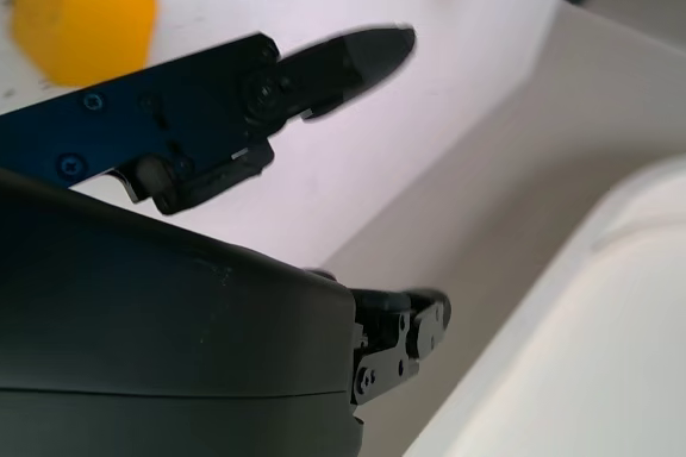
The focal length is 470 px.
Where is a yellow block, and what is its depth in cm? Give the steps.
Position in the image: (83, 19)
Edge pixels: (13, 10), (150, 37)
Size in the image = √((150 - 13)² + (37 - 10)²) = 140 px
True size ≈ 6.5 cm
Depth = focal length × true size / size in the image = 470 × 6.5 / 140 = 21.8 cm
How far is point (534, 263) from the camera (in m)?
1.06
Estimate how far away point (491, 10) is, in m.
0.66
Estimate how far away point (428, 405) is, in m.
0.85
